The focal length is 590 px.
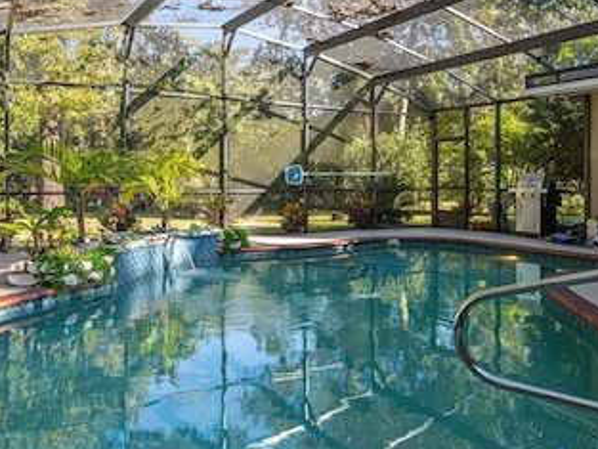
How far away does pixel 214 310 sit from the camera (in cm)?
650

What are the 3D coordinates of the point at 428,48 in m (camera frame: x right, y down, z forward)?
(2.46, -3.34, 10.92)

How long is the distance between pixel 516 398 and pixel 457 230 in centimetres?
967

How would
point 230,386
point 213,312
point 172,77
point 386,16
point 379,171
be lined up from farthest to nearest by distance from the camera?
1. point 379,171
2. point 172,77
3. point 386,16
4. point 213,312
5. point 230,386

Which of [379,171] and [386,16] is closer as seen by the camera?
[386,16]

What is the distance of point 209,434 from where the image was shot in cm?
344

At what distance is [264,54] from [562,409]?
991cm

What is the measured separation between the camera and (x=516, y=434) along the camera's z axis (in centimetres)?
336

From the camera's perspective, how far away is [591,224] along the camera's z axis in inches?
415

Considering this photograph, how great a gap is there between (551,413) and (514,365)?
3.19 feet

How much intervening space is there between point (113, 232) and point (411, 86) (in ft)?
24.1

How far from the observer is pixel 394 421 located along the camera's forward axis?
3.57 metres

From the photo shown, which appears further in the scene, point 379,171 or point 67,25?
point 379,171

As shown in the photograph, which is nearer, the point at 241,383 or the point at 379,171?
the point at 241,383

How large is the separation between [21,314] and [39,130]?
5299 mm

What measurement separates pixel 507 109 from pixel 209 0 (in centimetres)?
681

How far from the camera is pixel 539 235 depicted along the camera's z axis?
11.3m

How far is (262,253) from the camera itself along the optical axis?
33.8 feet

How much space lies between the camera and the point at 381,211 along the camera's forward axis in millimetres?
13664

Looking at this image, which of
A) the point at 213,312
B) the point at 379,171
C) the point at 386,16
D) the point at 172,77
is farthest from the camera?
the point at 379,171

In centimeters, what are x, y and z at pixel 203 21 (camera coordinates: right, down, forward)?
(-180, -383, 1086)

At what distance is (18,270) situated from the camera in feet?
21.8

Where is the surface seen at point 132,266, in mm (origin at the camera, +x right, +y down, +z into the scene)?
(-2218, 538, 8004)
